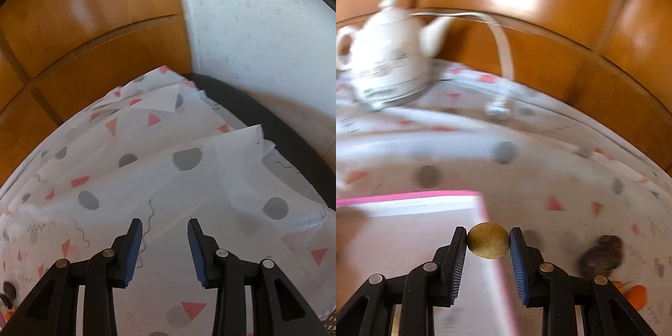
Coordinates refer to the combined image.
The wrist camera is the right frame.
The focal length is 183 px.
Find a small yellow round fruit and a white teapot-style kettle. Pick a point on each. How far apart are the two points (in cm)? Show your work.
Small yellow round fruit: pixel (488, 241), depth ≈ 11.3 cm
White teapot-style kettle: pixel (388, 58), depth ≈ 18.8 cm
Offset across the image ≈ 26.3 cm
Depth offset = 18.8 − 11.3 = 7.5 cm
Total distance = √(offset across the image² + depth offset²) = √(26.3² + 7.5²) = 27.3 cm
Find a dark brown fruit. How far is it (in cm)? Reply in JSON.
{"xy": [603, 255], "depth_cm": 16.1}
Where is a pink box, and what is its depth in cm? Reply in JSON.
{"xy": [394, 199], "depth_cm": 15.0}
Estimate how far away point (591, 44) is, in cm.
21.7
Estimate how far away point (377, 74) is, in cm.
20.0
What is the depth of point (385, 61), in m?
0.190
